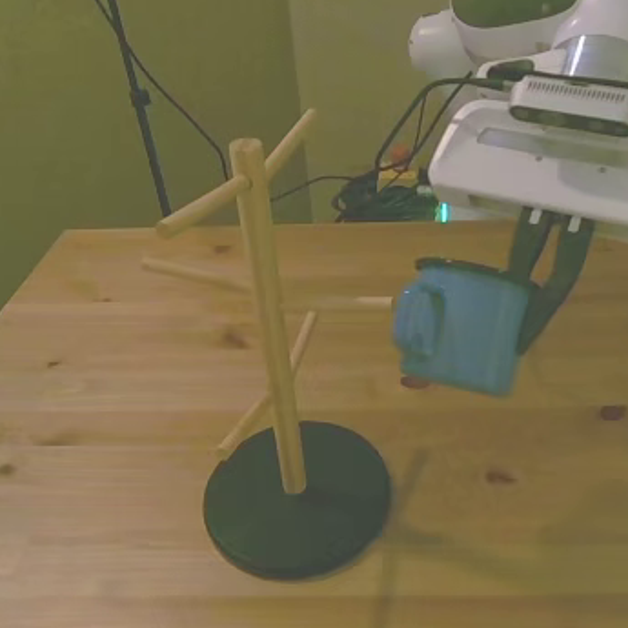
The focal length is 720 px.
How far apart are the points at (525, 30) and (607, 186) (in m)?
0.145
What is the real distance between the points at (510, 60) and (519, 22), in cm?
3.9
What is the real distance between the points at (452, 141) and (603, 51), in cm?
12.1
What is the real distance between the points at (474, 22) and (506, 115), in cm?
8.6
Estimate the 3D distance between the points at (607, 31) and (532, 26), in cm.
5.9
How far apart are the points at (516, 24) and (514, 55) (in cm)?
3.1
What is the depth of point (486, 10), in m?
0.549
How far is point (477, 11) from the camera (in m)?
0.553
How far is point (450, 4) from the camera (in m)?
0.577
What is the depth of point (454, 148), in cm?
53.5
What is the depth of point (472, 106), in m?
0.537
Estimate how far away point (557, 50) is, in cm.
52.7
